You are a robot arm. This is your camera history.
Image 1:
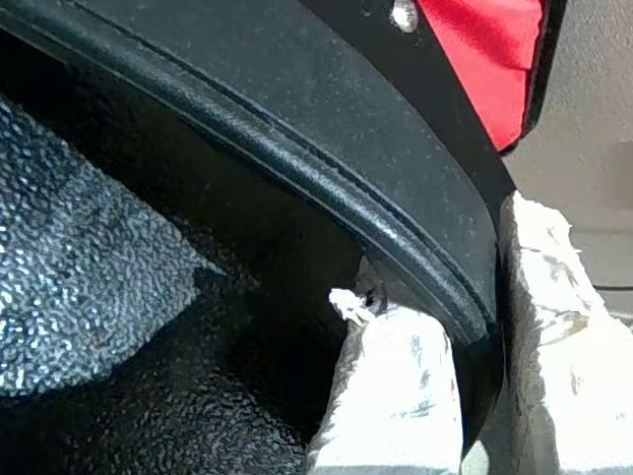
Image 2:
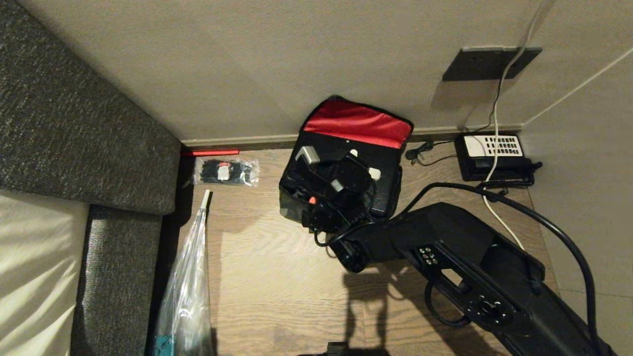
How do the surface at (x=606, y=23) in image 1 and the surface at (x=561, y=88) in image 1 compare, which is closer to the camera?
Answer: surface at (x=606, y=23) in image 1
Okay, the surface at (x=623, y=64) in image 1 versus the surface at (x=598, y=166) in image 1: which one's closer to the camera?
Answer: surface at (x=623, y=64) in image 1
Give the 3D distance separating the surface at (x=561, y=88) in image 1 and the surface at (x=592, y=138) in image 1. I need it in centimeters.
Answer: 4.9
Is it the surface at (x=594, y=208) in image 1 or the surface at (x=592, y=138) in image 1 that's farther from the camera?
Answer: surface at (x=594, y=208) in image 1
